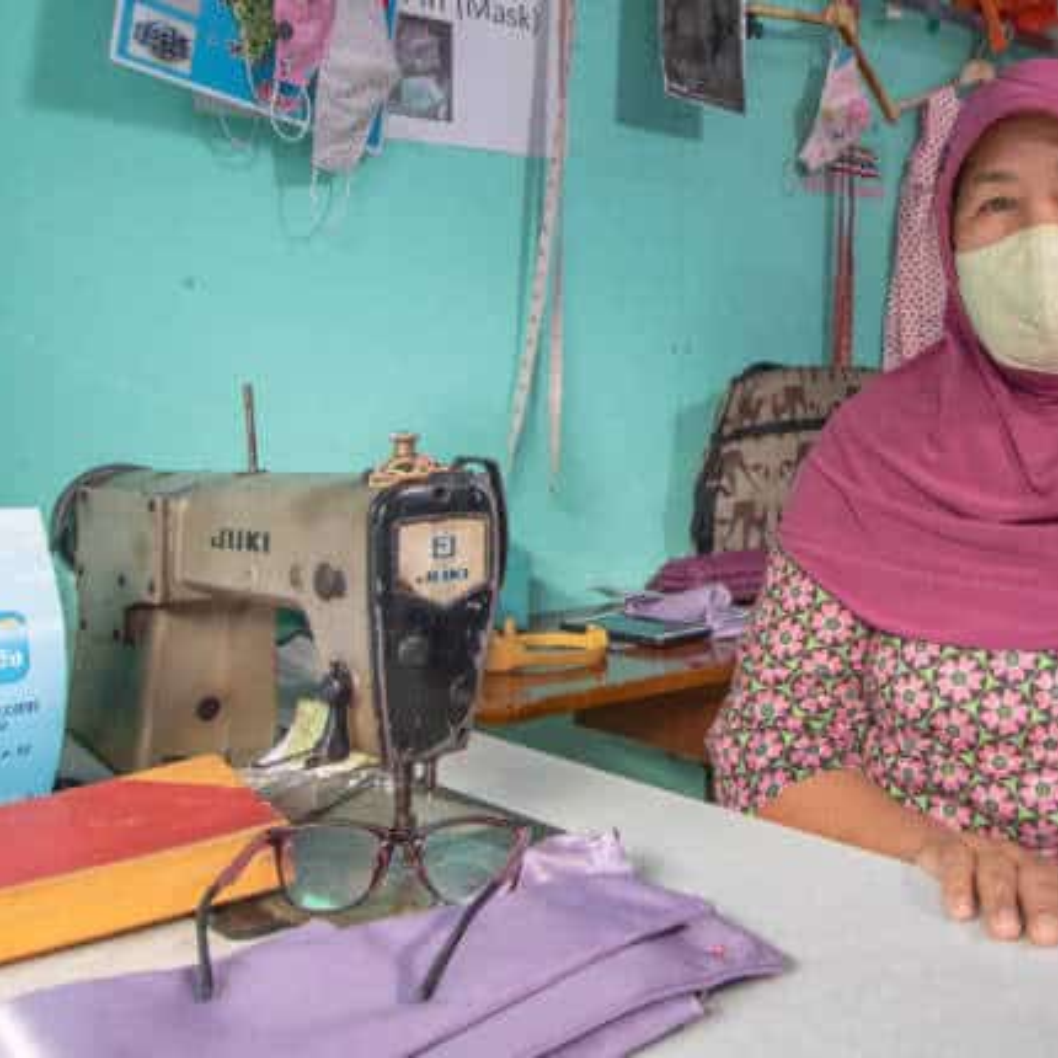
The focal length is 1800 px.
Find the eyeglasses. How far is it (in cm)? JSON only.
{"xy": [365, 862], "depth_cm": 85.2}
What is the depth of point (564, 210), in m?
1.660
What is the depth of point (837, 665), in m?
1.115
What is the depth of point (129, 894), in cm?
78.2
